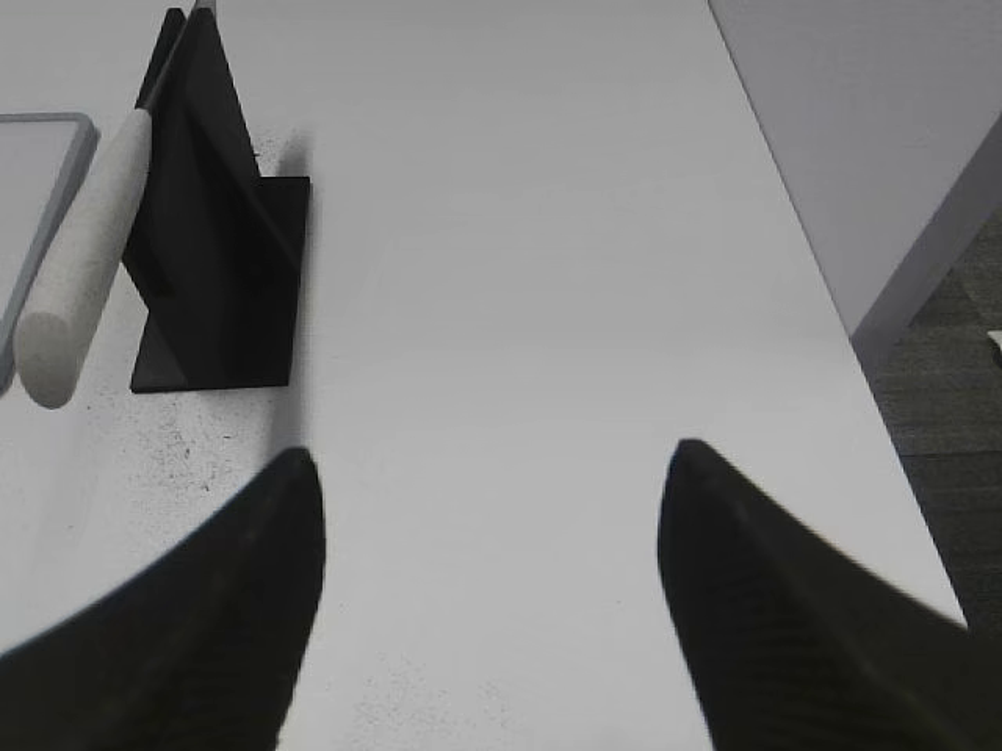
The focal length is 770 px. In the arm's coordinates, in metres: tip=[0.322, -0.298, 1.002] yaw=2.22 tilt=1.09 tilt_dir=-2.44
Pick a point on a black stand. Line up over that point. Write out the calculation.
Black stand: pixel (213, 251)
Spot straight below the gripper: below the image
Gap right in the image ≈ -0.146 m
Gap up in the image ≈ 0.214 m
Image right, in the arm's axes = (cos(yaw), sin(yaw)) = (cos(2.22), sin(2.22)) = (-0.605, 0.797)
Image up, in the arm's axes = (-sin(yaw), cos(yaw)) = (-0.797, -0.605)
Move = gap right × image right + gap up × image up = -0.146 × (-0.605, 0.797) + 0.214 × (-0.797, -0.605) = (-0.082, -0.246) m
Goal = tip + move = (0.322, -0.298) + (-0.082, -0.246) = (0.240, -0.544) m
Length of the move = √((-0.082)² + (-0.246)²) = 0.259 m
Lined up before moving (within 0.02 m)? 0.259 ≥ 0.02, so no
